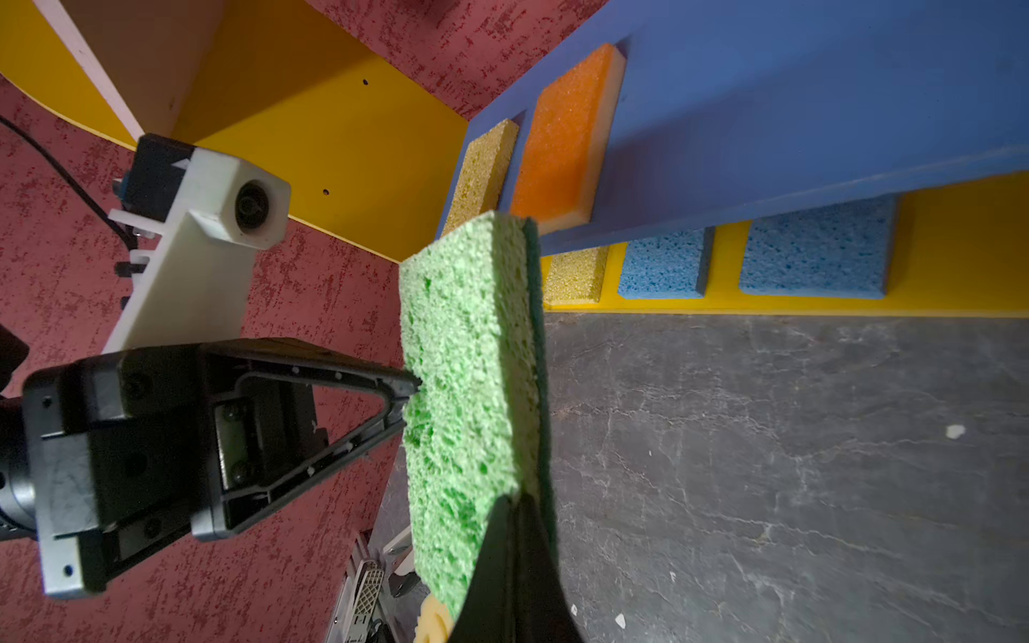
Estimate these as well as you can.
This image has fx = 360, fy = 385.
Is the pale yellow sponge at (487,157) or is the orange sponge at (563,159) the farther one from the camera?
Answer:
The pale yellow sponge is farther.
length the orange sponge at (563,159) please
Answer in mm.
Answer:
117 millimeters, roughly.
